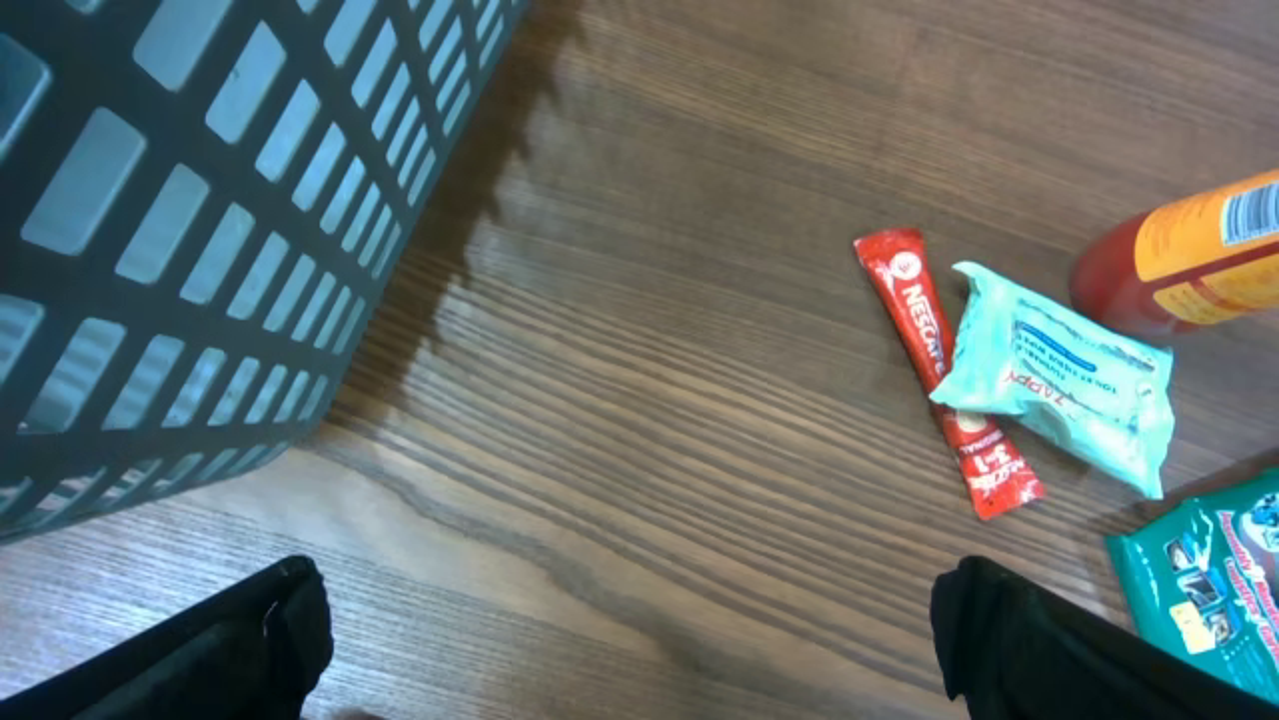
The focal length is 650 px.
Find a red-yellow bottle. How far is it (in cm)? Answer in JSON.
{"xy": [1180, 271], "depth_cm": 28.4}
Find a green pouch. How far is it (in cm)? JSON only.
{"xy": [1196, 563], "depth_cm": 31.3}
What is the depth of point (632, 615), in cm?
30.9
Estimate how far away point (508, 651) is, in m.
0.30
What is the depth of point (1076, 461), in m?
0.33
